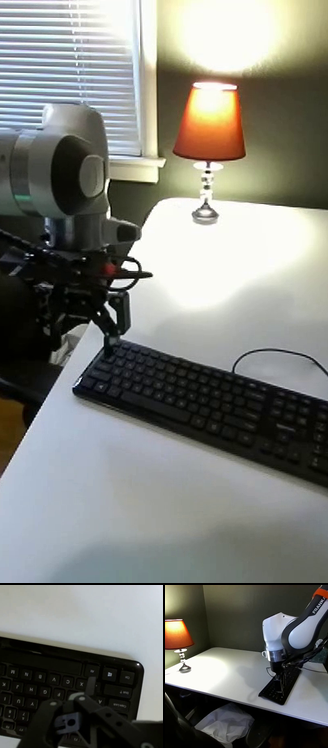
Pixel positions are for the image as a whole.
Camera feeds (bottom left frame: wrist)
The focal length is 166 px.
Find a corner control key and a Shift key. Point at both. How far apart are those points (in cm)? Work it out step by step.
Corner control key: at (127, 677), depth ≈ 22.6 cm
Shift key: at (118, 691), depth ≈ 22.7 cm
Gap across the image ≈ 2.2 cm
Depth gap = 22.7 - 22.6 = 0.1 cm
Straight-line distance = √(gap across the image² + depth gap²) = √(2.2² + 0.1²) = 2.2 cm
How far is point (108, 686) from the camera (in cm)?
22.6
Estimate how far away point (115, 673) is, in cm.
22.5
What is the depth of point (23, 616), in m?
0.233
